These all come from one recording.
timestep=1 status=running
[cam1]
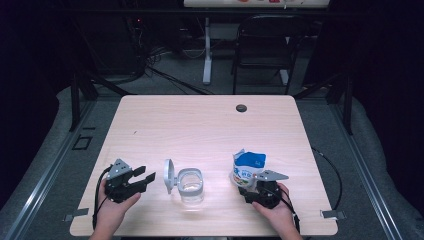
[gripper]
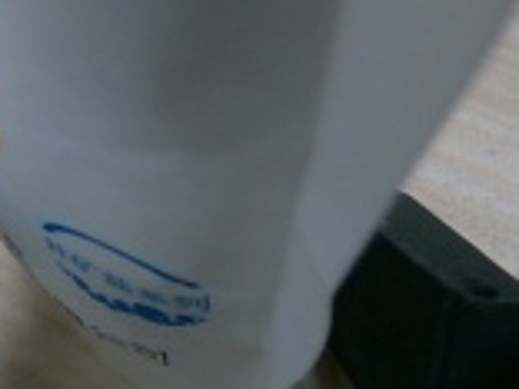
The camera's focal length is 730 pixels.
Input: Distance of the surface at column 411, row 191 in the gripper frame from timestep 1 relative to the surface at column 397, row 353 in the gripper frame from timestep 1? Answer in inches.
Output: They're about 2.0 inches apart.
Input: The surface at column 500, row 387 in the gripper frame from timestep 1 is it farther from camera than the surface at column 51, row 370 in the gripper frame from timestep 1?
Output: No.
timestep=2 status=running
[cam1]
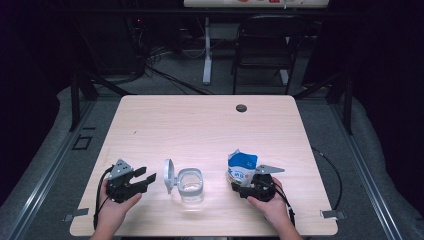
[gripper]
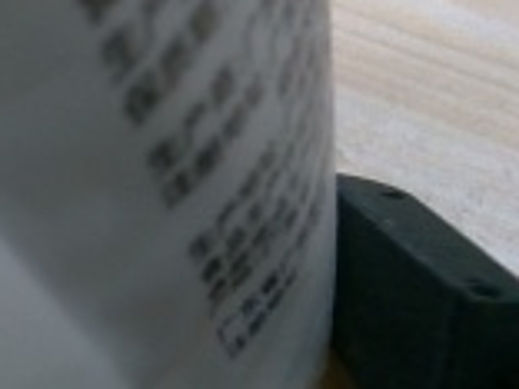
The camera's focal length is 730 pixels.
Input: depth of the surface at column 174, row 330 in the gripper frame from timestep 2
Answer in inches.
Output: Close to 2.6 inches.
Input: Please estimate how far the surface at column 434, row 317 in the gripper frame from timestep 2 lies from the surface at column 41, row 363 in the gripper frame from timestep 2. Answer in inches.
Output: 1.5 inches or so.
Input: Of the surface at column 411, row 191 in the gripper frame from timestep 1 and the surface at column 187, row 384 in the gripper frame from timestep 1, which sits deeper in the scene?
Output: It would be the surface at column 411, row 191 in the gripper frame from timestep 1.
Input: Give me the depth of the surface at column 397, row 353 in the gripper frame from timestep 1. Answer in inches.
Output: Maybe 3.2 inches.
